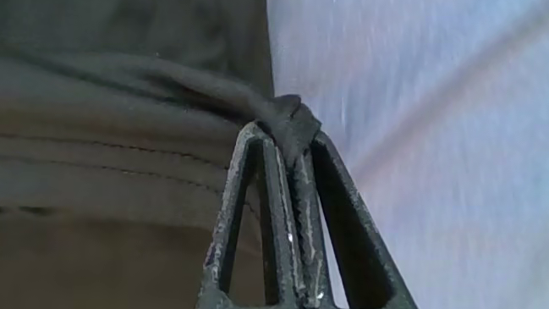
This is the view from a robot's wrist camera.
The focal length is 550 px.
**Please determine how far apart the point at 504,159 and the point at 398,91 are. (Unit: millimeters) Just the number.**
58

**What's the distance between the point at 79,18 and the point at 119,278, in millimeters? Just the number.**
117

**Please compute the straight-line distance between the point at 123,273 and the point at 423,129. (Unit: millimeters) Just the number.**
153

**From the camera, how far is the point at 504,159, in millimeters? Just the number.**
259

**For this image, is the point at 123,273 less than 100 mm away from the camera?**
No

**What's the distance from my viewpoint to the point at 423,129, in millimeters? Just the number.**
260

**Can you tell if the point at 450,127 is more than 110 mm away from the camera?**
Yes

